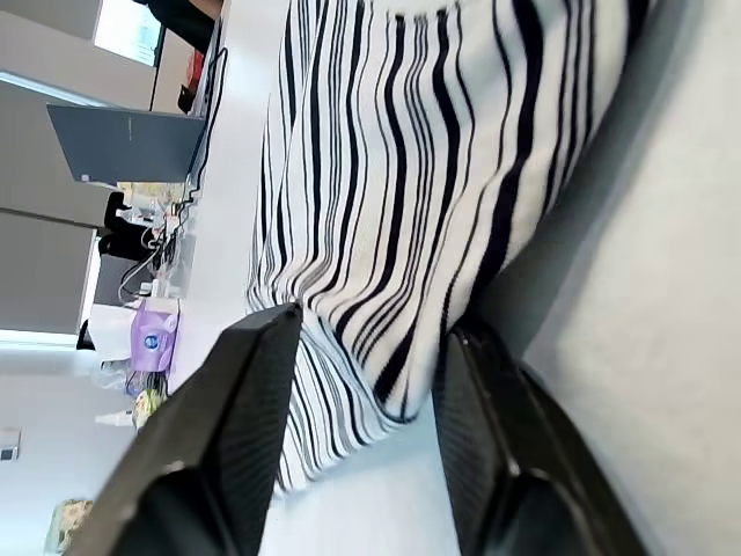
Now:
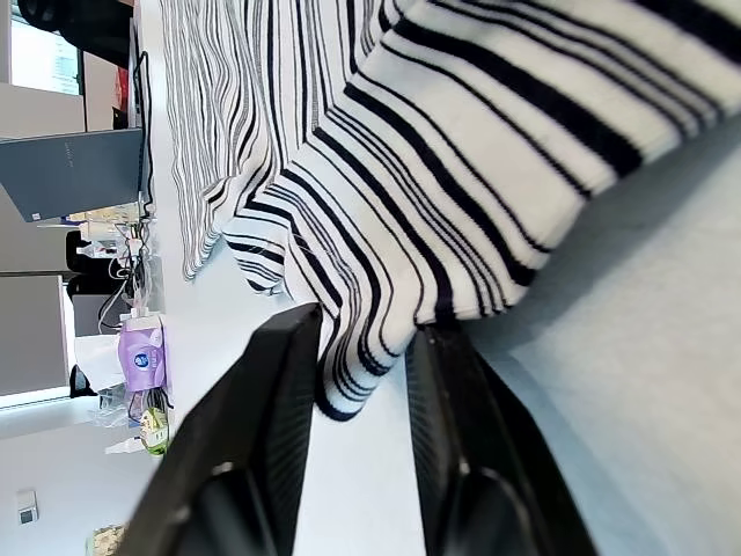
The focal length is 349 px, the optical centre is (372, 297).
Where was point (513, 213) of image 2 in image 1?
moved
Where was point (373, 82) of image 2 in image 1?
moved
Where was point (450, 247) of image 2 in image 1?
moved
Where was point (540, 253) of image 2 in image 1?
moved
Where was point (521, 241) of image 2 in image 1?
moved
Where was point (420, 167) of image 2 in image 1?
moved
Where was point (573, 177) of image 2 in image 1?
moved
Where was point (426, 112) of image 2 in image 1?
moved
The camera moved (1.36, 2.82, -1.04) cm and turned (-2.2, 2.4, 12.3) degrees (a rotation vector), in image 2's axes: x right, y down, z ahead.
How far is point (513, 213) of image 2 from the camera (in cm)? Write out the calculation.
Match in image 1: it moved, so can't triangulate
Depth by eye ≈ 7.1 cm
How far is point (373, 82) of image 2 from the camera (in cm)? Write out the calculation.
Match in image 1: it moved, so can't triangulate
Depth by eye ≈ 9.4 cm
